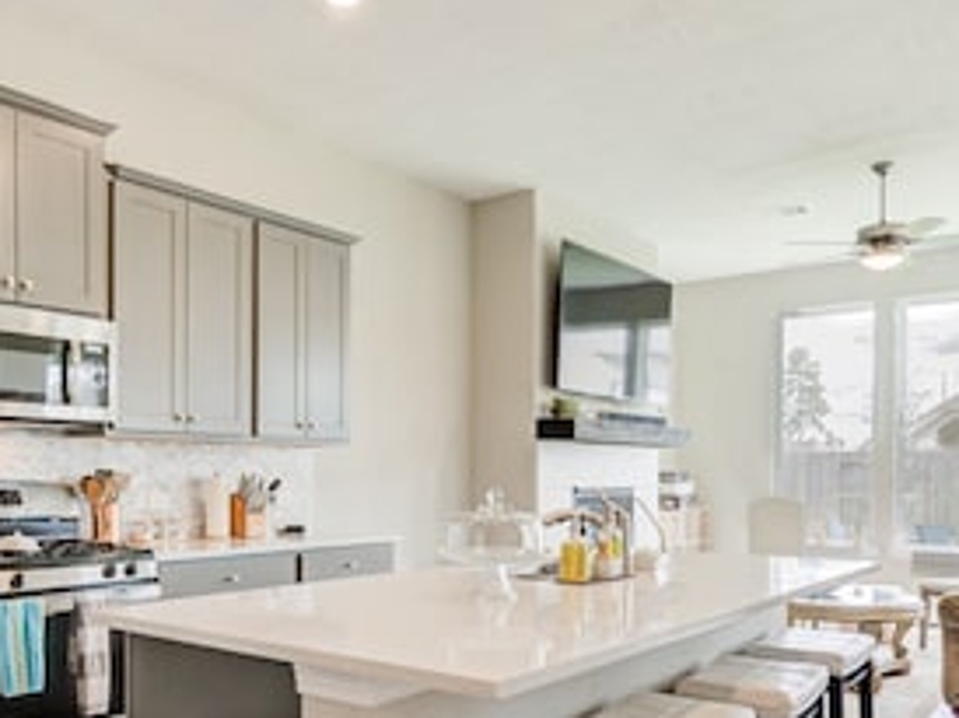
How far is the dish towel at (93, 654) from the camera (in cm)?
332.0
